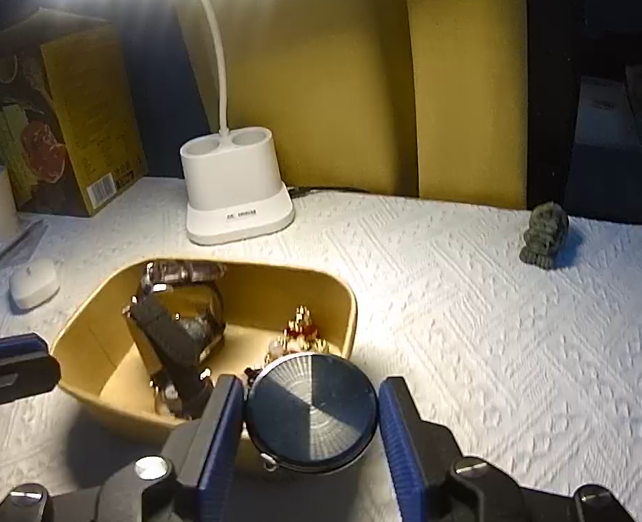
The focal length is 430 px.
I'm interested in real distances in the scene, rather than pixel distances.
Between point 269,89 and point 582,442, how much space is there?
392mm

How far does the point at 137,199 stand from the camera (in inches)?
18.75

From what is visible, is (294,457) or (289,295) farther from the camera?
(289,295)

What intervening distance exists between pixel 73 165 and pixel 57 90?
0.288ft

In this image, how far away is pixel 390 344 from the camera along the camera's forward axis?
0.27m

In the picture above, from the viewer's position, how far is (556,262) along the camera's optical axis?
12.31 inches

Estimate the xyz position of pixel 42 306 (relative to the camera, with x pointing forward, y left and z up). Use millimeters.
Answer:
(325, 249, -39)

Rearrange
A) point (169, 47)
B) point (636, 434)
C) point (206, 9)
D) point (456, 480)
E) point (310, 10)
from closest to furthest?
point (456, 480) → point (636, 434) → point (206, 9) → point (310, 10) → point (169, 47)

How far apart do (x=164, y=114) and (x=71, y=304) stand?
284 mm

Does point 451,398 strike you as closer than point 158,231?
Yes

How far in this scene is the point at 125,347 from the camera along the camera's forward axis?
0.27m

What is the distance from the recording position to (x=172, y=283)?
0.747 ft

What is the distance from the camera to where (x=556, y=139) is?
37.4 centimetres

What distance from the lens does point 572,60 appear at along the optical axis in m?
0.34

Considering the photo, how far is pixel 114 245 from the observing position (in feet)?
1.31

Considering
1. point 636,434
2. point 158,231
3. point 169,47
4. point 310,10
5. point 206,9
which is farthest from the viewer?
point 169,47

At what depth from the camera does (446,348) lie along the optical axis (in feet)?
0.84

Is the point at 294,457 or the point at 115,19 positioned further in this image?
the point at 115,19

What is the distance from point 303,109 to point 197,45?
0.15m

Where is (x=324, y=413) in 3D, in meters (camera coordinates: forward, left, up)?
(0.114, -0.001, -0.042)

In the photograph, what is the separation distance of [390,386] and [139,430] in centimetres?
13.8

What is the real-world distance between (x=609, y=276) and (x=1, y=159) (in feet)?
2.26

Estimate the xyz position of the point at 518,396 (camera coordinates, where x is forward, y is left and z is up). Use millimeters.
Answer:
(220, -114, -77)
